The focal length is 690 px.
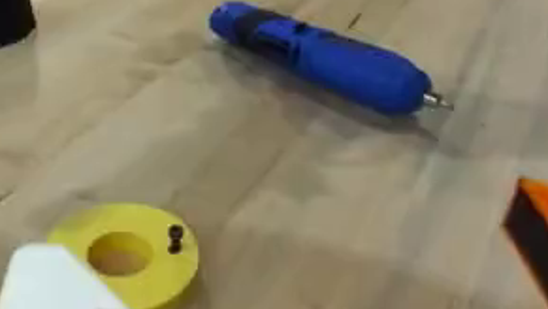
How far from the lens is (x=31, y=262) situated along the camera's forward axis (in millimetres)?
145

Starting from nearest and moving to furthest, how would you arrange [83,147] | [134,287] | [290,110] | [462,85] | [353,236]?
[134,287] < [353,236] < [83,147] < [290,110] < [462,85]

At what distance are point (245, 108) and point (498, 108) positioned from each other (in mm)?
206

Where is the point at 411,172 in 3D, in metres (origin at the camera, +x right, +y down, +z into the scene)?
(0.095, 0.013, 0.497)

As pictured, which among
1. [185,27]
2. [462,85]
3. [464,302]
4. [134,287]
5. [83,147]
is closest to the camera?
[134,287]

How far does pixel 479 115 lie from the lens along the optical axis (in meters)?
0.570

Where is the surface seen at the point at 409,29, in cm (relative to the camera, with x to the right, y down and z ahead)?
(13.1, -12.3, 69.6)

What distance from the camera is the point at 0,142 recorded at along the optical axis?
0.477 m

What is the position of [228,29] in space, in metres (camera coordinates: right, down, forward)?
(-0.041, -0.112, 0.612)

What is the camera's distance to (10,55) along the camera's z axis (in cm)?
58.3

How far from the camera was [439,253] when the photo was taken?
1.412 ft

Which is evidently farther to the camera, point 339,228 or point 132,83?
point 132,83

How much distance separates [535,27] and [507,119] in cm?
19.8

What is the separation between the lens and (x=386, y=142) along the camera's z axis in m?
0.526

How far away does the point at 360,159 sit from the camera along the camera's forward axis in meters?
0.504

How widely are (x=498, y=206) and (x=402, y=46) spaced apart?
0.762 ft

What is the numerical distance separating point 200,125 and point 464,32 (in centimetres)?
31.6

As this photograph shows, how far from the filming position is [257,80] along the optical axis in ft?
1.924

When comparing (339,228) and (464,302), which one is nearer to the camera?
(464,302)

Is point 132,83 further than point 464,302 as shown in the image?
Yes

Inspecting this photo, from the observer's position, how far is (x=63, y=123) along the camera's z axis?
0.505m

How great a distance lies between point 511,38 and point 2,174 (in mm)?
497

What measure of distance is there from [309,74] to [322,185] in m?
0.129
